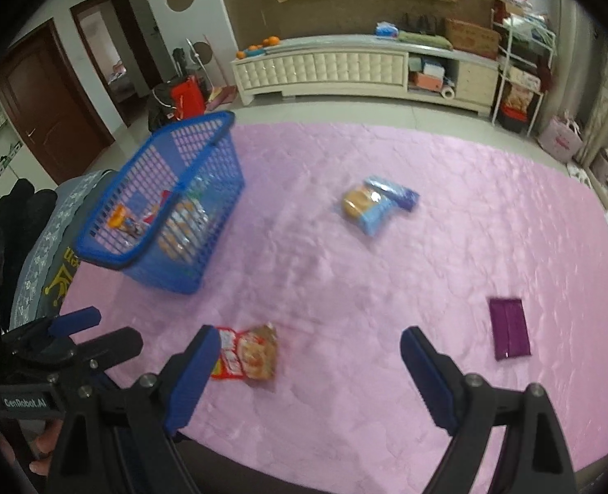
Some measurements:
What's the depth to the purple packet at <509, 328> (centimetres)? About 20.5cm from the camera.
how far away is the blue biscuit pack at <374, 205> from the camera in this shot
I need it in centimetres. Maybe 31.3cm.
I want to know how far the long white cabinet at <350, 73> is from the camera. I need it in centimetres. The camera is 123.4cm from the long white cabinet at <350, 73>.
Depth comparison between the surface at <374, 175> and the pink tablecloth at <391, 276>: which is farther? The surface at <374, 175> is the more distant one.
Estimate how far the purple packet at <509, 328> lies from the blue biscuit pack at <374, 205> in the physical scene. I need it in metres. 0.233m
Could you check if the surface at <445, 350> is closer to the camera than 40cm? yes
